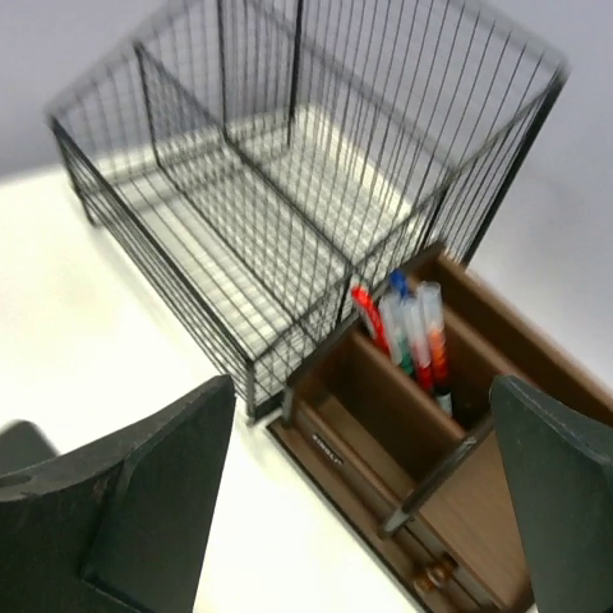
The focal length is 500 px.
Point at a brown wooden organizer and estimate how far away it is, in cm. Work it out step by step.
Pixel: (364, 469)
Edge pixels: (367, 543), (540, 335)
Size in pixels = √((540 - 367)² + (543 - 335)²) = 271 px
Real size ≈ 17.9 cm
Distance from the camera = focal length × real size / size in pixels = 500 × 17.9 / 271 = 33.0 cm
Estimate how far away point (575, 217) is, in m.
0.398
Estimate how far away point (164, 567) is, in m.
0.098
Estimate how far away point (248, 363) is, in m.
0.290
